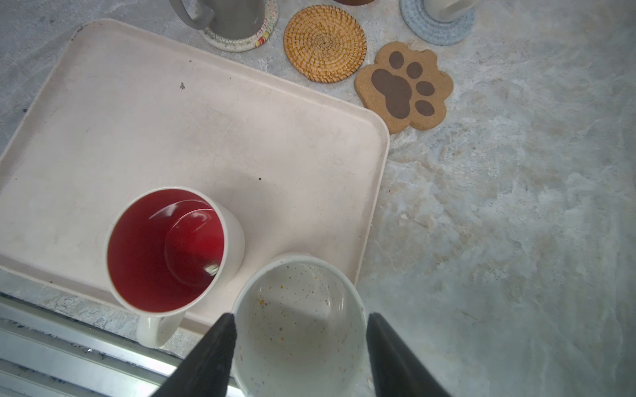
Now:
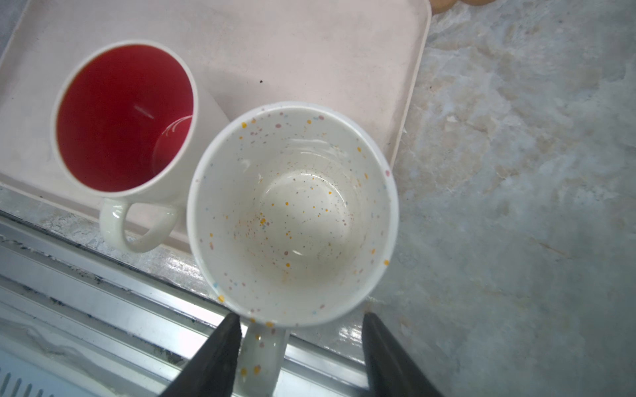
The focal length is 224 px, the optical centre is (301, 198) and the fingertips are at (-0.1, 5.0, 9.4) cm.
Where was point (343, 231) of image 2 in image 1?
[325, 309]
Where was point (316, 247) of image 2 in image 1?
[305, 323]
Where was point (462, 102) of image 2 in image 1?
[411, 203]
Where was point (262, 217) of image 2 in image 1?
[261, 299]
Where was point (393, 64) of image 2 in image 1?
[363, 172]
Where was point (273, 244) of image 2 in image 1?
[270, 321]
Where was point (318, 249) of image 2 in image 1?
[306, 325]
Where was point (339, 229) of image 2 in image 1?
[323, 307]
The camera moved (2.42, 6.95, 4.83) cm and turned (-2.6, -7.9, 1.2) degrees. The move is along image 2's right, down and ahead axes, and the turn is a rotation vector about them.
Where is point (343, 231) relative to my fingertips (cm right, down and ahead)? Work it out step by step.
Match in image 1: (325, 309)
Lens distortion: small, but non-square pixels can throw off triangulation
Depth by eye: about 17.5 cm
Right of the camera: about 3.3 cm
Down from the camera: about 2.4 cm
From the fingertips = (right, down, depth) - fingertips = (3.3, 2.4, 17.5) - (-0.1, 5.0, 9.4) = (3.4, -2.6, 8.1) cm
Between the fingers? no
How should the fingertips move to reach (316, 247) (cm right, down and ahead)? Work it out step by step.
Match in image 1: (305, 323)
Lens distortion: small, but non-square pixels can throw off triangulation
Depth by eye: about 17.7 cm
Right of the camera: about 1.3 cm
Down from the camera: about 3.7 cm
From the fingertips = (right, down, depth) - fingertips = (1.3, 3.7, 17.7) - (-0.1, 5.0, 9.4) = (1.4, -1.3, 8.3) cm
Between the fingers? no
